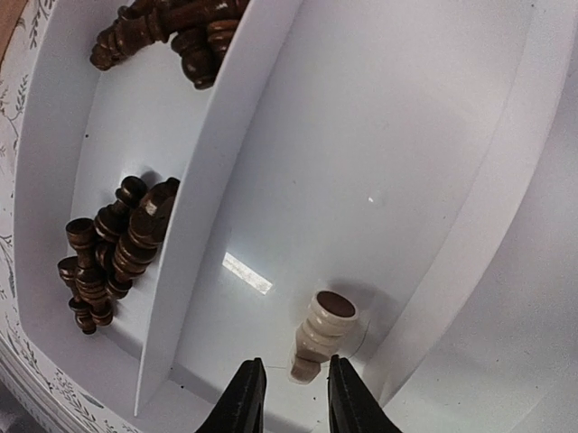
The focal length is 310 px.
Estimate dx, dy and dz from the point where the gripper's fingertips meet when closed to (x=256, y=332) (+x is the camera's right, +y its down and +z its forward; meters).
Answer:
(-0.015, -0.004, 0.026)

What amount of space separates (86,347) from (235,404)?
117 millimetres

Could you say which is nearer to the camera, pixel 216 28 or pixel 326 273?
pixel 216 28

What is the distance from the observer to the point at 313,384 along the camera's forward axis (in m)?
0.12

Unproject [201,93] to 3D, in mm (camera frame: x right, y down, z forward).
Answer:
(-32, -44, 102)

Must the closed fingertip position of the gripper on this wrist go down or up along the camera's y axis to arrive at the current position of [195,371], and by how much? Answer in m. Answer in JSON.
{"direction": "down", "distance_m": 0.024}

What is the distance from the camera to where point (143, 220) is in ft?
0.34

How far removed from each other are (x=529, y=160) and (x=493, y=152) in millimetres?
23

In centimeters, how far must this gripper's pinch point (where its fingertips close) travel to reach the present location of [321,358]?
1.3

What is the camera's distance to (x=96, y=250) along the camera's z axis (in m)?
0.11

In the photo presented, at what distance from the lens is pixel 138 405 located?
106 mm

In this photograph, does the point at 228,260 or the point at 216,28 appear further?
the point at 228,260

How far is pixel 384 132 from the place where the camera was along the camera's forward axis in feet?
0.31

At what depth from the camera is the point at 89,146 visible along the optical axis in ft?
0.39

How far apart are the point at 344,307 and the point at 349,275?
0.038 ft

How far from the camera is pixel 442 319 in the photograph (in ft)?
0.25

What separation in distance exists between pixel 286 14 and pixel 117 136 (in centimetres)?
8.4

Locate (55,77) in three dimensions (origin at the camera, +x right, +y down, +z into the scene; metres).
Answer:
(-0.093, -0.054, 0.088)

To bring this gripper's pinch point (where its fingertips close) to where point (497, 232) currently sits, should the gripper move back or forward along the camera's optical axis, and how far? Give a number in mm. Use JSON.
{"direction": "back", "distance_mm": 26}

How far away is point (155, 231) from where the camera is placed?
105 mm

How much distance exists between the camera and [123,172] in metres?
0.12

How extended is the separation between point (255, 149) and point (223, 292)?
0.188ft

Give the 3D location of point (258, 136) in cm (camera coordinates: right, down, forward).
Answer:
(-1.1, -2.7, 10.2)

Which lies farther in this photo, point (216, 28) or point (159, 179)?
point (159, 179)

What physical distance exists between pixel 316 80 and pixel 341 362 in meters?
0.09
